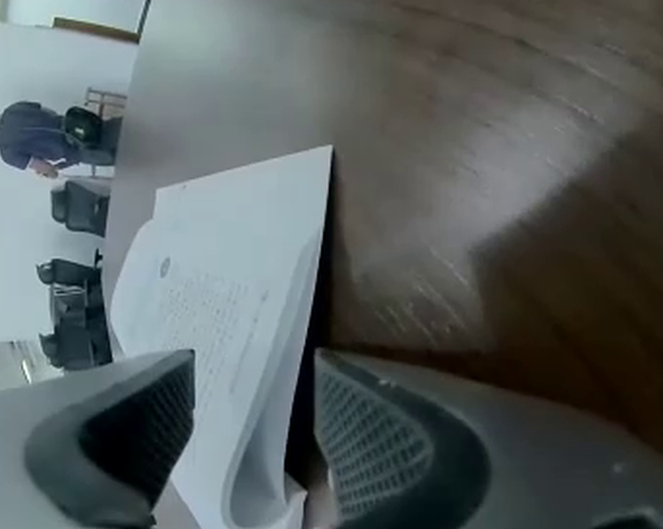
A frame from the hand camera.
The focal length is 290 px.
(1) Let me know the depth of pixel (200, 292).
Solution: Depth: 16.7 centimetres.
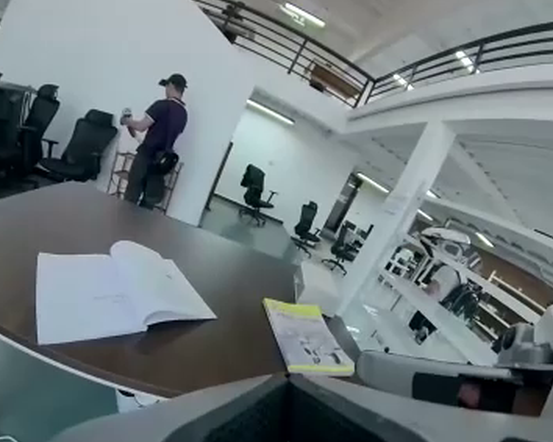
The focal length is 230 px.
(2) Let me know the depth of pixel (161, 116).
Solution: Depth: 194.2 centimetres.
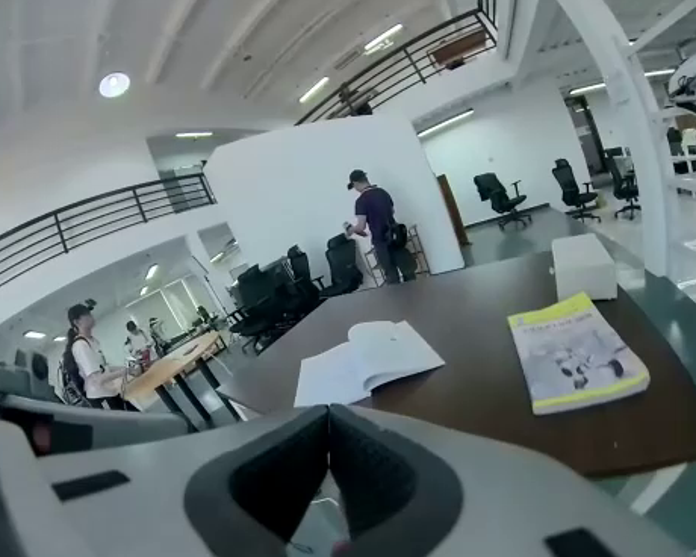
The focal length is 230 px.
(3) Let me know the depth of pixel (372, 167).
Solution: Depth: 287.2 centimetres.
